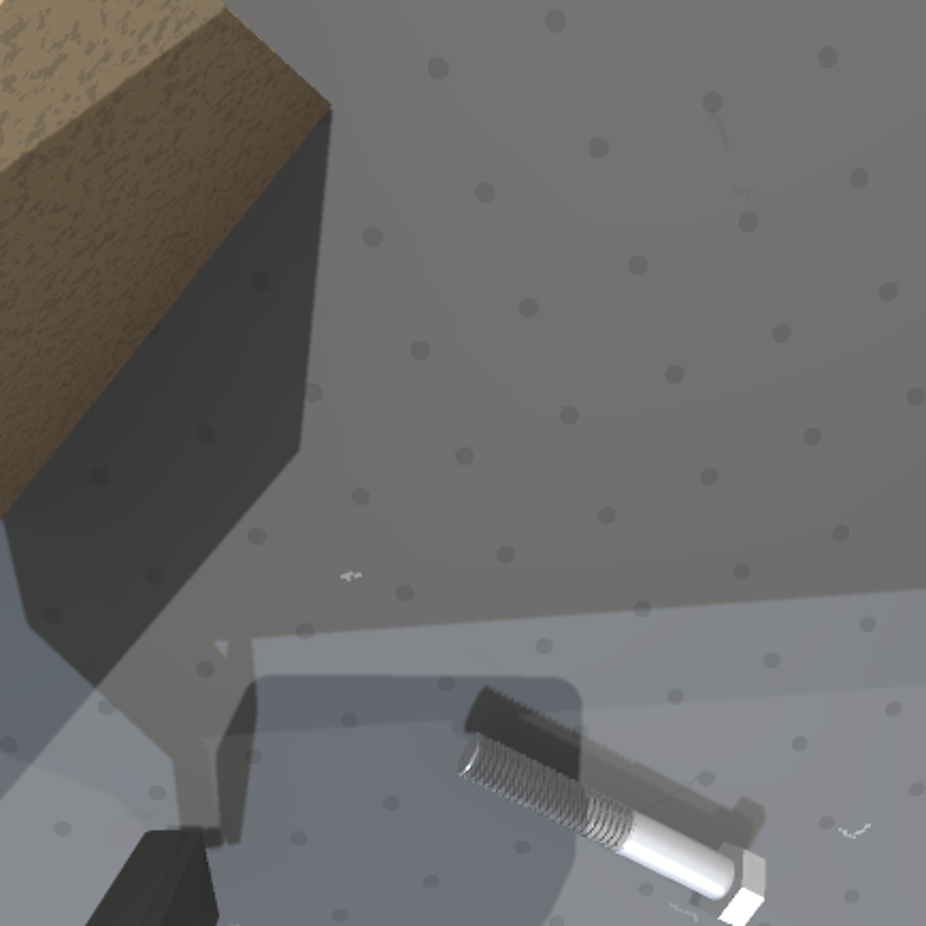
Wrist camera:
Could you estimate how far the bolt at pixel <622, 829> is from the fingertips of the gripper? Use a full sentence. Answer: Measured from the fingertips, the bolt at pixel <622, 829> is 0.5 cm away.
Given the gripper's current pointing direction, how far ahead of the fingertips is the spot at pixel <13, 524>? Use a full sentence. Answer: Along the tool axis, the spot at pixel <13, 524> sits beyond the tool tip by 1.3 cm.
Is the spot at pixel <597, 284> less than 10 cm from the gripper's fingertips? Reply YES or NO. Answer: YES
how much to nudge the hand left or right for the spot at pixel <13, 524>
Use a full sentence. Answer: The lateral shift required before the jaws line up with the spot at pixel <13, 524> is 7.2 cm to the left.
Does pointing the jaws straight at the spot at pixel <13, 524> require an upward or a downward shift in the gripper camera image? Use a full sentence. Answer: Per the wrist feed, pointing the jaws at the spot at pixel <13, 524> needs a move up.
